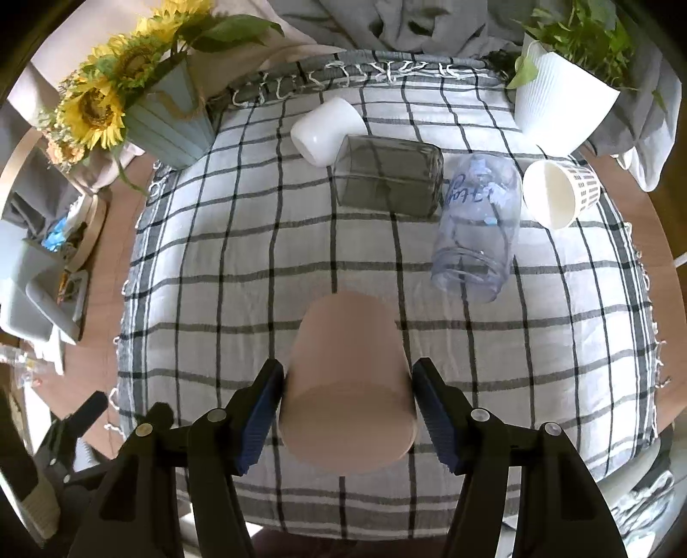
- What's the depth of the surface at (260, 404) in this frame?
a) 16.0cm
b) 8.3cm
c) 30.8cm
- b
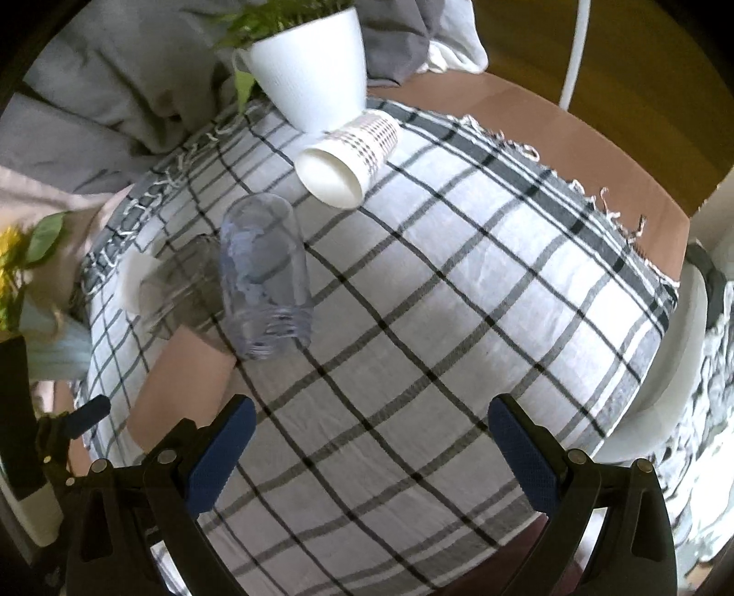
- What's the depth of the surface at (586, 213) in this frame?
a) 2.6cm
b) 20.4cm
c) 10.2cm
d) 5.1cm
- b
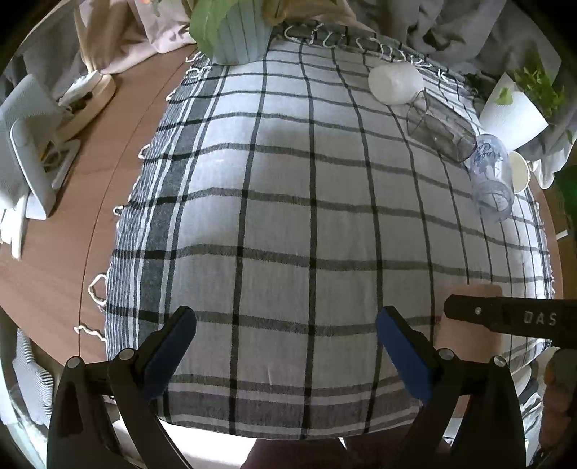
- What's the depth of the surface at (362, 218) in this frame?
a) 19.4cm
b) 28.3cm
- a
